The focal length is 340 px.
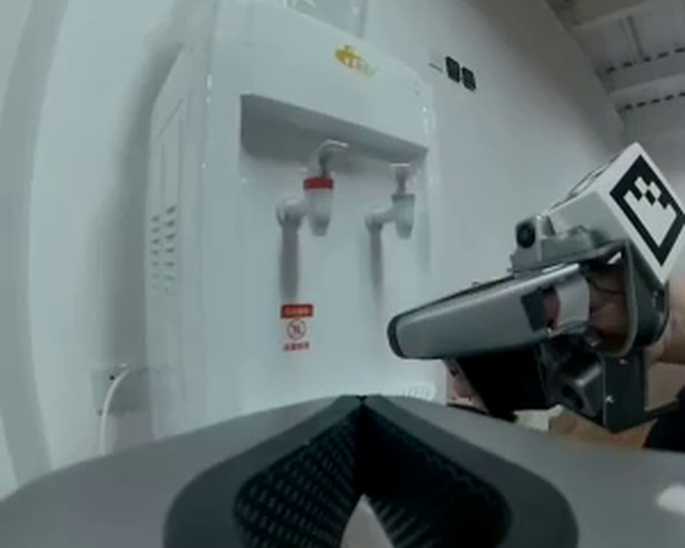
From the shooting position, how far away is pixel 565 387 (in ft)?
0.603

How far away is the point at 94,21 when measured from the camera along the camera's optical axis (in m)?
0.483

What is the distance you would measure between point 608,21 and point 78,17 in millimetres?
3940

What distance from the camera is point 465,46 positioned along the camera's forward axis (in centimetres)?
130.6

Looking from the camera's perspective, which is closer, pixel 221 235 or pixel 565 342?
pixel 565 342

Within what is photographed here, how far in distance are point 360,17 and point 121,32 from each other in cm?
51.4

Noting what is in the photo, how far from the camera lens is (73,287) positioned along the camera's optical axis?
0.513 meters

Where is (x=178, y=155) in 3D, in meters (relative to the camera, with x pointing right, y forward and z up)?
(-0.156, 0.291, 0.110)

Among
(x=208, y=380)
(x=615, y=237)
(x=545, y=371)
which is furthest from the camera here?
(x=208, y=380)

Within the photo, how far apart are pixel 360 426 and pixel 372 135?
0.313 m

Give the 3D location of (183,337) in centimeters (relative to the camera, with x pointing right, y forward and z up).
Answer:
(-14.0, 28.6, -5.9)

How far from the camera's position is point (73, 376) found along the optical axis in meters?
0.512

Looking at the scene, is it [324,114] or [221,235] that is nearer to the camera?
[221,235]

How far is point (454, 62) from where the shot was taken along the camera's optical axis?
1240mm

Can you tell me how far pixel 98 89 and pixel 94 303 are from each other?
0.411m

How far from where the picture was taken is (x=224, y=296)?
249mm

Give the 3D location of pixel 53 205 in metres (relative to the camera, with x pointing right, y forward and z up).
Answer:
(-0.511, 0.484, 0.109)

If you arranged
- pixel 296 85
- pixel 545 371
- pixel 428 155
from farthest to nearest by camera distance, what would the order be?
1. pixel 428 155
2. pixel 296 85
3. pixel 545 371

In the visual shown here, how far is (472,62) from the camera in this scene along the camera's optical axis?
52.48 inches

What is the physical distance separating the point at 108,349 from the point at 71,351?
0.066 metres

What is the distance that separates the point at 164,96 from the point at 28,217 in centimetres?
35.2

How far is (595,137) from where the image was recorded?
2.756 metres

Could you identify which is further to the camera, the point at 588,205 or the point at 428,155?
the point at 428,155
